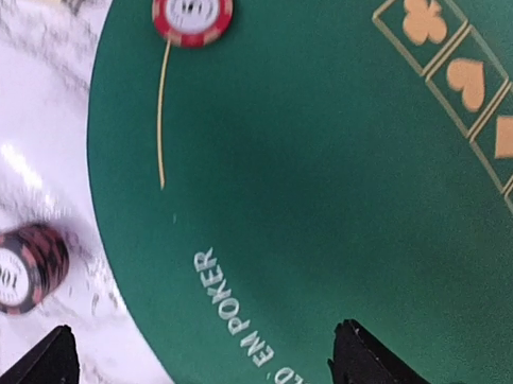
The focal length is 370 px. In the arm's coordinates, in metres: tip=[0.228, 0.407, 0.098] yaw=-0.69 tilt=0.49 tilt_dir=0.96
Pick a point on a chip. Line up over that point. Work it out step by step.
Chip: at (193, 3)
Spot straight below the gripper: (212, 272)
Error right in the image: about -0.007 m
Error up in the image: about 0.133 m
Image right, in the arm's axes = (cos(yaw), sin(yaw)) = (cos(-0.69), sin(-0.69)) = (0.771, -0.637)
Image up, in the arm's axes = (-sin(yaw), cos(yaw)) = (0.637, 0.771)
Move = error right * image right + error up * image up = -0.007 * (0.771, -0.637) + 0.133 * (0.637, 0.771) = (0.079, 0.107) m
New position = tip + move = (0.228, 0.407) + (0.079, 0.107) = (0.307, 0.514) m
Distance to move = sqrt(0.079^2 + 0.107^2) = 0.133 m
Lined up before the move (within 0.02 m)? 0.133 >= 0.02, so no
